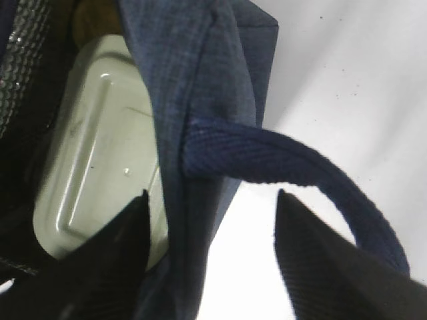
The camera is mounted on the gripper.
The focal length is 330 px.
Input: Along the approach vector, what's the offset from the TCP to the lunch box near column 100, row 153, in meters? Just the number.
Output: 0.074
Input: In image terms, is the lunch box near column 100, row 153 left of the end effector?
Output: yep
